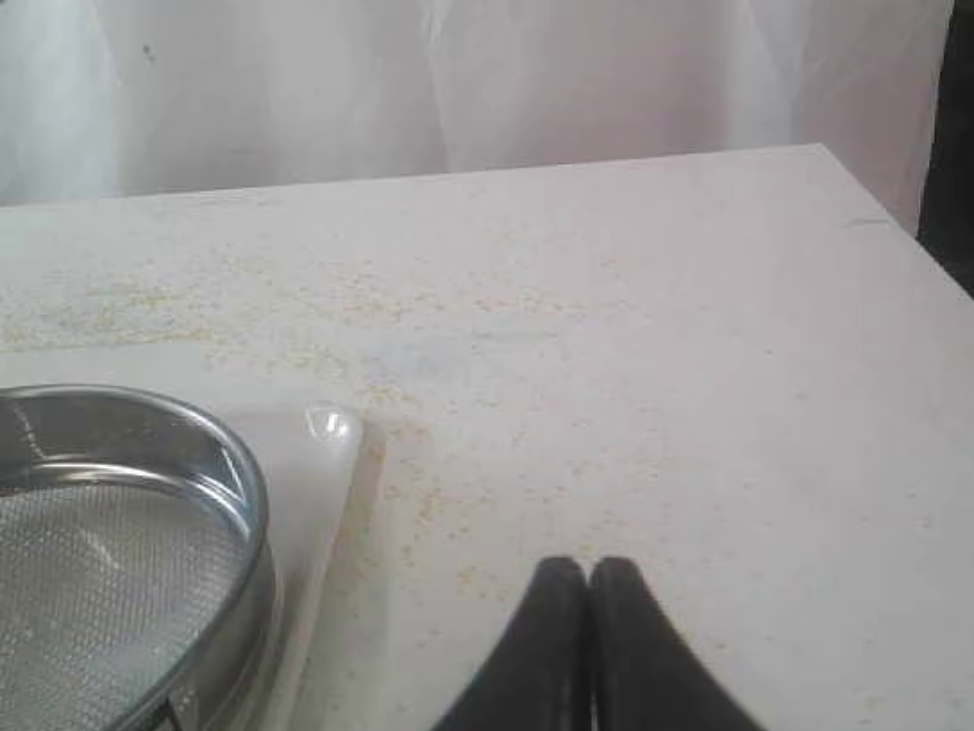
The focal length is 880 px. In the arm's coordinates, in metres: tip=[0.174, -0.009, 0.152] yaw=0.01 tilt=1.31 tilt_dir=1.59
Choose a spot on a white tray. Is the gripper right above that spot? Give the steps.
White tray: at (331, 469)
Where the gripper would land: below the picture
Gap right in the picture ≈ -0.113 m
Gap up in the picture ≈ 0.234 m
Picture right, in the arm's axes = (cos(yaw), sin(yaw)) = (cos(0.01), sin(0.01)) = (1.000, 0.010)
Picture up, in the arm's axes = (-sin(yaw), cos(yaw)) = (-0.010, 1.000)
Move = gap right × picture right + gap up × picture up = -0.113 × (1.000, 0.010) + 0.234 × (-0.010, 1.000) = (-0.115, 0.233) m
Goal = tip + move = (0.174, -0.009) + (-0.115, 0.233) = (0.059, 0.224) m
Length of the move = √((-0.115)² + 0.233²) = 0.260 m
Lined up (within 0.02 m)? 0.260 ≥ 0.02, so no
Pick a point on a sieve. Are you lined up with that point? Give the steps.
Sieve: at (108, 590)
Where the gripper would land: below the picture
Gap right in the picture ≈ -0.182 m
Gap up in the picture ≈ 0.159 m
Picture right, in the arm's axes = (cos(yaw), sin(yaw)) = (cos(0.01), sin(0.01)) = (1.000, 0.010)
Picture up, in the arm's axes = (-sin(yaw), cos(yaw)) = (-0.010, 1.000)
Move = gap right × picture right + gap up × picture up = -0.182 × (1.000, 0.010) + 0.159 × (-0.010, 1.000) = (-0.184, 0.157) m
Goal = tip + move = (0.174, -0.009) + (-0.184, 0.157) = (-0.010, 0.148) m
Length of the move = √((-0.184)² + 0.157²) = 0.242 m
Lined up (within 0.02 m)? 0.242 ≥ 0.02, so no
